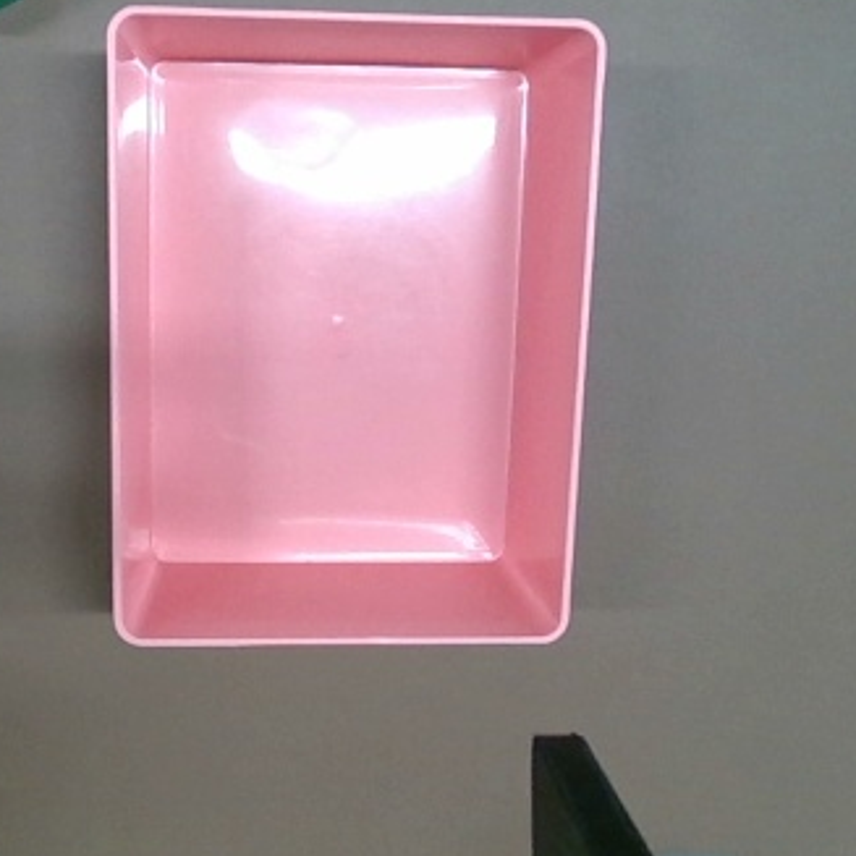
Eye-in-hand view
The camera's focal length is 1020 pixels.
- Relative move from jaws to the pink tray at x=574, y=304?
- 15.6cm right, 5.8cm up, 37.2cm forward
